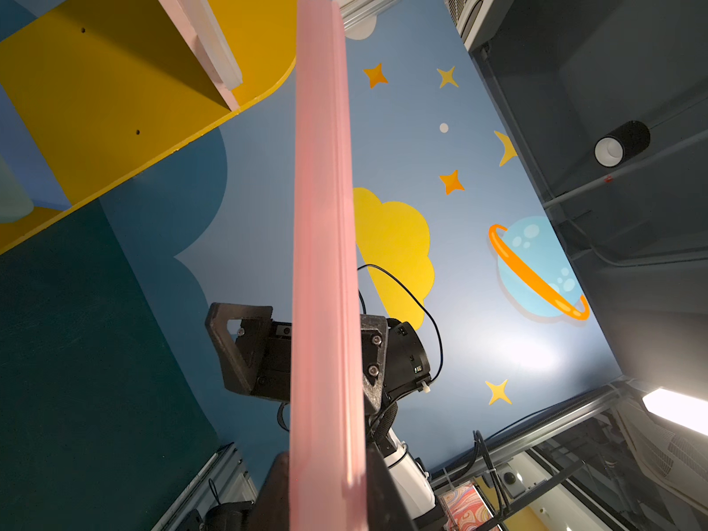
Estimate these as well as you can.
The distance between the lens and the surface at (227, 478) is 0.629 m.
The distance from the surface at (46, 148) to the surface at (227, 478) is 0.661 m.
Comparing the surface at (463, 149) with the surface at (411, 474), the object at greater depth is the surface at (463, 149).
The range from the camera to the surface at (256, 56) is 0.393 m.
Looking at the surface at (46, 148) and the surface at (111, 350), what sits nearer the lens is the surface at (46, 148).
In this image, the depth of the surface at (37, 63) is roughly 0.370 m.
